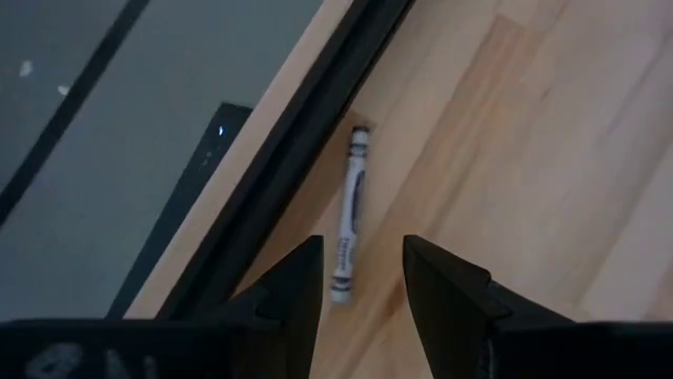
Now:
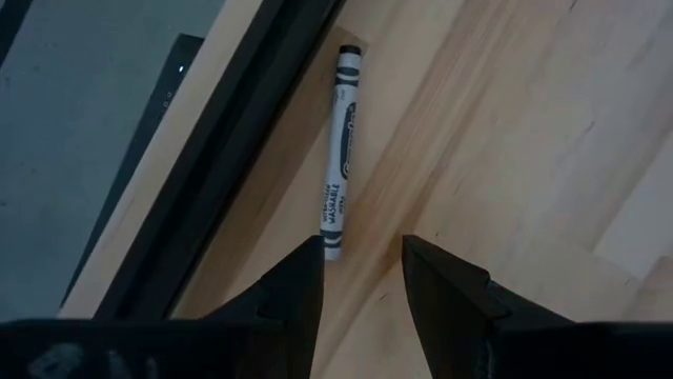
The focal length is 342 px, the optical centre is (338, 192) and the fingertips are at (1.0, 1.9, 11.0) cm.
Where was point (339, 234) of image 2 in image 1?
[348, 280]
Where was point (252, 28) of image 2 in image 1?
[291, 105]
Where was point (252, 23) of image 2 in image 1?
[291, 101]
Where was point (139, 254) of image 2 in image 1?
[182, 290]
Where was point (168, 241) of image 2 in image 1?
[206, 281]
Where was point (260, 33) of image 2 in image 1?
[297, 108]
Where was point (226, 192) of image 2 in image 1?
[256, 241]
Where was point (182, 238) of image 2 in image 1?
[217, 278]
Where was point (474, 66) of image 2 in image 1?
[465, 141]
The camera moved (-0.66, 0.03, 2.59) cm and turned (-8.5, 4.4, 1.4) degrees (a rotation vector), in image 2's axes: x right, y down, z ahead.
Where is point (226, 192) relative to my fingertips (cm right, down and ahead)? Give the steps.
Same point in image 1: (256, 241)
Lens distortion: small
With the camera's turn undone = (256, 241) rotated by (8.5, -4.4, -1.4) degrees = (229, 193)
Shift in x = 229 - 226 = 3 px, too small to triangulate
Depth by eye ≈ 12.2 cm
Right of the camera = (x - centre x) * depth / focal length = (226 - 338) * 12.2 / 342 = -4.0 cm
Down from the camera = (y - centre y) * depth / focal length = (192 - 192) * 12.2 / 342 = 0.0 cm
Offset = (right, down, depth) - fingertips = (-4.0, 0.0, 12.2) - (1.0, 1.9, 11.0) = (-5.0, -1.9, 1.2) cm
Between the fingers? no
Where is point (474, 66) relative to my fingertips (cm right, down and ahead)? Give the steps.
Same point in image 1: (465, 141)
Lens distortion: small
With the camera's turn undone = (465, 141) rotated by (8.5, -4.4, -1.4) degrees = (438, 87)
Shift in x = 438 - 474 = -36 px
Pixels from centre = 438 - 338 = 100 px
Depth = (focal length * move right - pixels from centre * move ahead) / shift = (342 * (-0.66) - 100 * 2.59) / (-36) = (-225.72 - 259) / (-36) = -484.72 / (-36) = 13.5 cm
Right of the camera = (x - centre x) * depth / focal length = (474 - 338) * 13.5 / 342 = 5.4 cm
Down from the camera = (y - centre y) * depth / focal length = (66 - 192) * 13.5 / 342 = -5.0 cm
Offset = (right, down, depth) - fingertips = (5.4, -5.0, 13.5) - (1.0, 1.9, 11.0) = (4.4, -6.9, 2.5) cm
Between the fingers? no
